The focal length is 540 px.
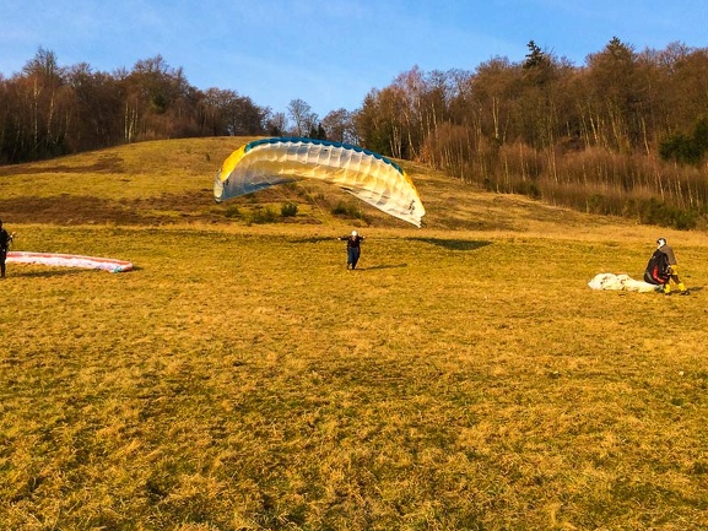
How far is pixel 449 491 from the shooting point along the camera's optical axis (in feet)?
16.4

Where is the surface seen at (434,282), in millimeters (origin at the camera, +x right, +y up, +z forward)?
(2953, -621, 19617)

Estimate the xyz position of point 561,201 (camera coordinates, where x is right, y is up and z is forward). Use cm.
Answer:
(2366, 727, 6080)

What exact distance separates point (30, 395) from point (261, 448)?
3415mm

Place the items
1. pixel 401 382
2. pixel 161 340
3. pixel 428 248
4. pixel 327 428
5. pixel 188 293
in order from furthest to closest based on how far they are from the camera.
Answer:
pixel 428 248, pixel 188 293, pixel 161 340, pixel 401 382, pixel 327 428

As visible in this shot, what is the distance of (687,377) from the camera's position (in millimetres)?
8393

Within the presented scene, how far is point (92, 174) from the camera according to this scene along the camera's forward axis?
53510mm

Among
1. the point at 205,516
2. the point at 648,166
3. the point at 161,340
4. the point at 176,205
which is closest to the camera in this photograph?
the point at 205,516

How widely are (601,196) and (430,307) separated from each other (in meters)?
50.7

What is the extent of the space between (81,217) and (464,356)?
33511mm

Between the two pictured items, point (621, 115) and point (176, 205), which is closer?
point (176, 205)

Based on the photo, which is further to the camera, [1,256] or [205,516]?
[1,256]

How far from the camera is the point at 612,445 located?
5897 millimetres

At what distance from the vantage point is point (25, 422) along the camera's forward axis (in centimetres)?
627

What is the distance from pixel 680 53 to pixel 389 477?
9206 centimetres

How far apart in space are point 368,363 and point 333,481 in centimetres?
401

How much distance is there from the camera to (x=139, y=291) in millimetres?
15799

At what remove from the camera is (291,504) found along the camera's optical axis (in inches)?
186

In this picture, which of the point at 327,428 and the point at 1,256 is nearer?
the point at 327,428

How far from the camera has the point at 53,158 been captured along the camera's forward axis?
70382 mm

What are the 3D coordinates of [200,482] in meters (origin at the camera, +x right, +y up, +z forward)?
(-1.38, -1.96, 5.02)

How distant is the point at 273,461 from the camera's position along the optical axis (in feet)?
18.1

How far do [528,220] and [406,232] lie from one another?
16.8 meters
